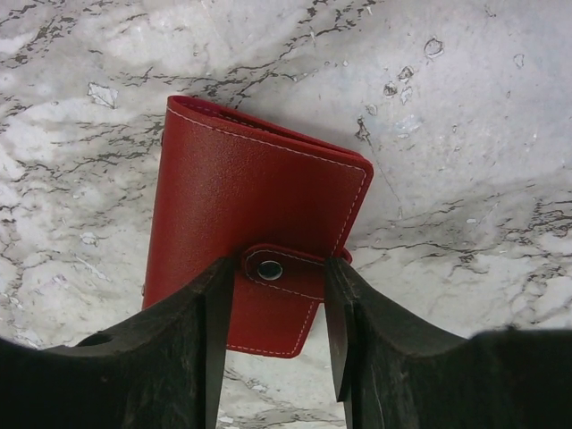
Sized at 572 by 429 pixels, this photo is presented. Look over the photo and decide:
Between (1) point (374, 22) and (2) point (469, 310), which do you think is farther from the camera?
(2) point (469, 310)

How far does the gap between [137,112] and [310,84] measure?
6.8 centimetres

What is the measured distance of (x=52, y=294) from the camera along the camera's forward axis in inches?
7.90

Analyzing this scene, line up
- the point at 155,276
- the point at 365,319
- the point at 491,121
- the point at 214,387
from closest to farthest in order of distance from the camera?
1. the point at 365,319
2. the point at 214,387
3. the point at 491,121
4. the point at 155,276

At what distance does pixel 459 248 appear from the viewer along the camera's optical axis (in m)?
0.16

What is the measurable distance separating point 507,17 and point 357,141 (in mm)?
61

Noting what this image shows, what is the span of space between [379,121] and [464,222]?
0.06 metres

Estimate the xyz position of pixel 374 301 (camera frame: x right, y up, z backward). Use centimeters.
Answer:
(2.2, -2.2, -9.6)

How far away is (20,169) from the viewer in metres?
0.17

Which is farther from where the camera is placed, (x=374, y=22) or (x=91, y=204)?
(x=91, y=204)

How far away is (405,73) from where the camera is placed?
0.13 meters

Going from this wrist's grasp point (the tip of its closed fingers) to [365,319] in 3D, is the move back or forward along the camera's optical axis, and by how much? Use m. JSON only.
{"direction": "back", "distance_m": 0.064}

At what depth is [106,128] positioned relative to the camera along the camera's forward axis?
0.15 m

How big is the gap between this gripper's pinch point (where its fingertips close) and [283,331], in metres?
0.04

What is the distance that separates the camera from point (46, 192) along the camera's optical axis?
0.17m

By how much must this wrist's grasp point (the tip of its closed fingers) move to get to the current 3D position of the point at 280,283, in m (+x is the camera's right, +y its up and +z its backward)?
(0.000, -0.008, -0.004)

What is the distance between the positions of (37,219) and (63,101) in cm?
6.0

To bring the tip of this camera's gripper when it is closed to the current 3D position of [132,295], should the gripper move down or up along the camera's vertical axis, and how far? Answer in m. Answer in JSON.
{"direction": "down", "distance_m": 0.021}

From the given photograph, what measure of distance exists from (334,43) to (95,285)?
0.16m

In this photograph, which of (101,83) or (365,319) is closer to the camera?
(365,319)

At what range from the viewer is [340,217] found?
13.9cm

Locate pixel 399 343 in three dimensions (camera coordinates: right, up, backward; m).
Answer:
(0.020, -0.022, -0.066)

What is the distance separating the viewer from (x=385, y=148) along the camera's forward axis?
0.474 feet

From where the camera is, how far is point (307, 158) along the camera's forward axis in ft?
0.43

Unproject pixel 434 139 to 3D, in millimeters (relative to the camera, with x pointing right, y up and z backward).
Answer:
(55, 27, -141)

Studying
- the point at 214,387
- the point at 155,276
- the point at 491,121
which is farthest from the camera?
the point at 155,276

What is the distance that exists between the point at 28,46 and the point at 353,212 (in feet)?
0.44
